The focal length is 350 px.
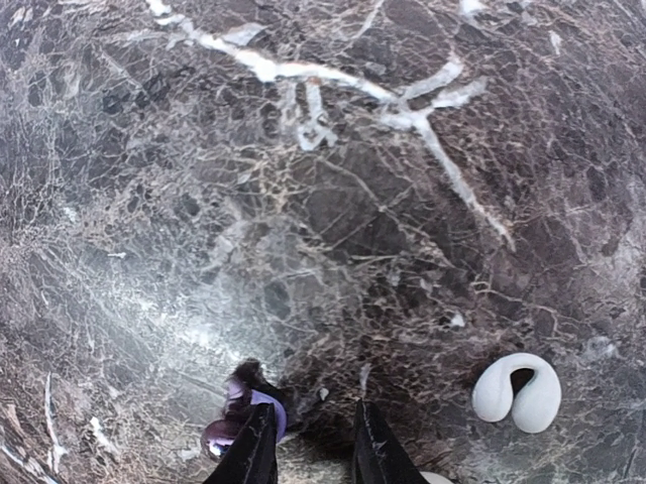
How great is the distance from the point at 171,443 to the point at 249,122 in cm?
11.7

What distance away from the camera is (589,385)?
0.084 meters

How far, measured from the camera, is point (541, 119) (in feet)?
0.274

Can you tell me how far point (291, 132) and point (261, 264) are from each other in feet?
0.127

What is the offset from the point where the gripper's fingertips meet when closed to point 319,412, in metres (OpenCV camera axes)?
(0.001, 0.001, 0.005)

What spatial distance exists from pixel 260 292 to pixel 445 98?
0.255ft

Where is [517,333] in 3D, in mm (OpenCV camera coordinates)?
(60, 27, 88)

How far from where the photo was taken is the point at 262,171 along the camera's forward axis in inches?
3.82

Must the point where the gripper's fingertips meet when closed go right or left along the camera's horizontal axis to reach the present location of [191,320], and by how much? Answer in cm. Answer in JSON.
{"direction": "left", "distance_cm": 3.9}

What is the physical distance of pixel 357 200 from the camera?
0.306 feet

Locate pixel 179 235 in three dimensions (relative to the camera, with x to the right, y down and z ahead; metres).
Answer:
(-0.042, -0.002, 0.102)

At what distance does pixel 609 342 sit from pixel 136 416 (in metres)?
0.172

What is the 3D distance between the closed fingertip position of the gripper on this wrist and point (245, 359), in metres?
0.028

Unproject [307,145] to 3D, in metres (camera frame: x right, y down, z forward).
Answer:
(-0.002, -0.027, 0.095)

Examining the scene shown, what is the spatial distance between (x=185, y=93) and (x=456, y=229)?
0.093m

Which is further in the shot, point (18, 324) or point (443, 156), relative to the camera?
point (18, 324)

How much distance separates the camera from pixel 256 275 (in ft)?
0.324

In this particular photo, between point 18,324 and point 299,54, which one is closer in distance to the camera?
point 299,54

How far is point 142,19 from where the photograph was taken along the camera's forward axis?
0.101 metres

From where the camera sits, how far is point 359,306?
0.095m

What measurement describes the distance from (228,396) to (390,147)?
91mm

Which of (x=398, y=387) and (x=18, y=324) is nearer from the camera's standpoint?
(x=398, y=387)

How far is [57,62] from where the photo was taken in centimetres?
10.9

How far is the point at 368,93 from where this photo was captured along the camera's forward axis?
0.299 ft

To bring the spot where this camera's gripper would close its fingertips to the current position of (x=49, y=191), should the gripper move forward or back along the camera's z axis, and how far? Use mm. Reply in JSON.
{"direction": "forward", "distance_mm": 17}
